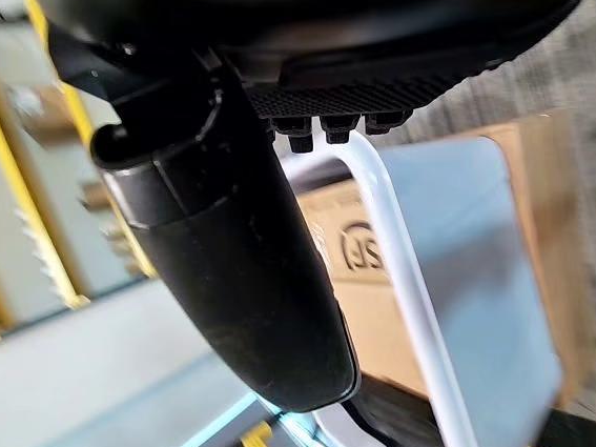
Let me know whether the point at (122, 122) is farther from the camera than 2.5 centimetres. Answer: yes
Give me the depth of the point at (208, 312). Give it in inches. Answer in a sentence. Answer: The camera is separated from the point at (208, 312) by 2.7 inches.
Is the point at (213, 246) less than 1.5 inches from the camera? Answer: no
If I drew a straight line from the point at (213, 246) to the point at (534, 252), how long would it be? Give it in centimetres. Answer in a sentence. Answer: Between the point at (213, 246) and the point at (534, 252), the distance is 60.9 centimetres.
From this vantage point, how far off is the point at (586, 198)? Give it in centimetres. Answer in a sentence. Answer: The point at (586, 198) has a depth from the camera of 52.0 centimetres.
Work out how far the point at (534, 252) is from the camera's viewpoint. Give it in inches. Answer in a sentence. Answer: Along the camera's viewing axis, the point at (534, 252) is 20.2 inches out.
